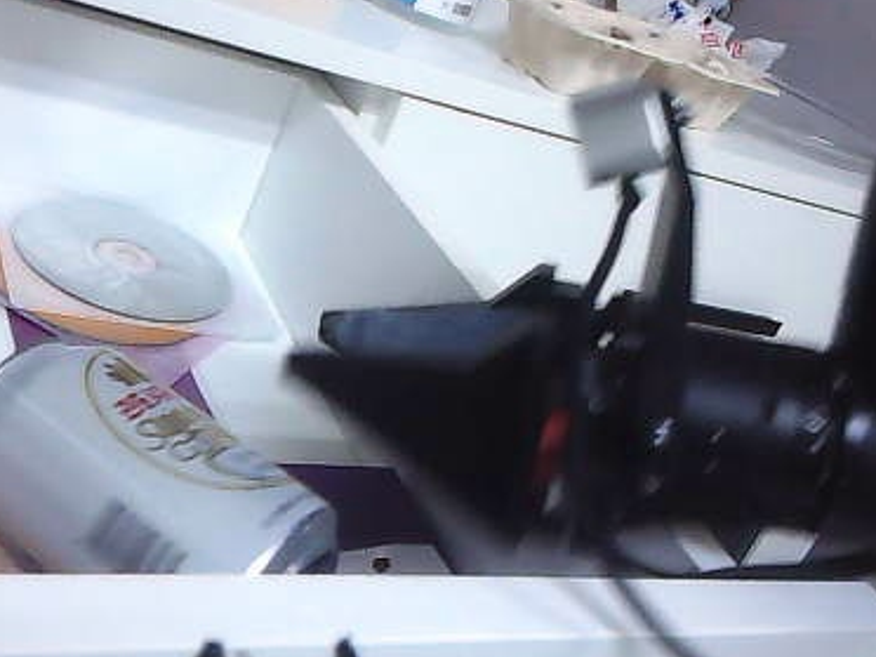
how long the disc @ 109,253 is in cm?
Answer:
11.2 cm
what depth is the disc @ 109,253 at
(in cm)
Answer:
57.2 cm
